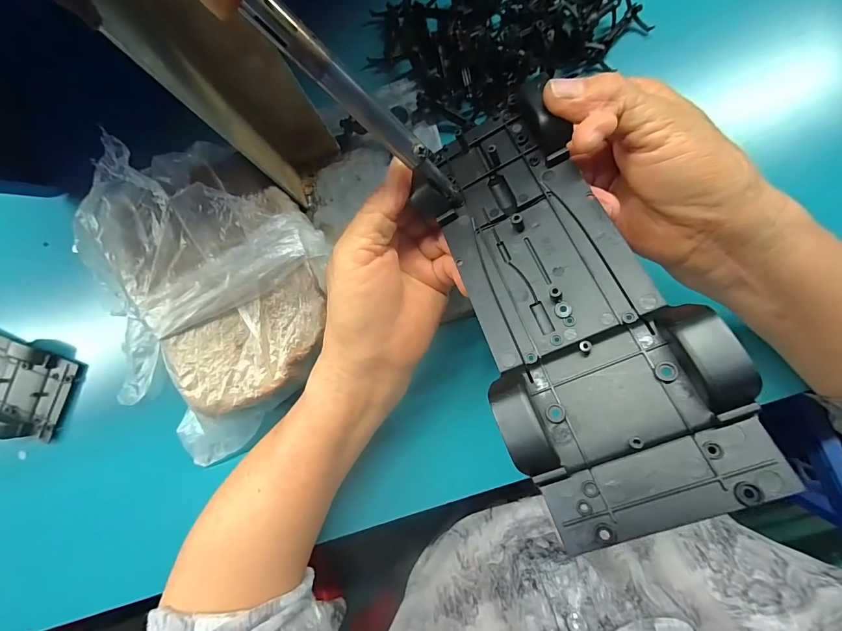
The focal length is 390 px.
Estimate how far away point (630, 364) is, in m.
0.148
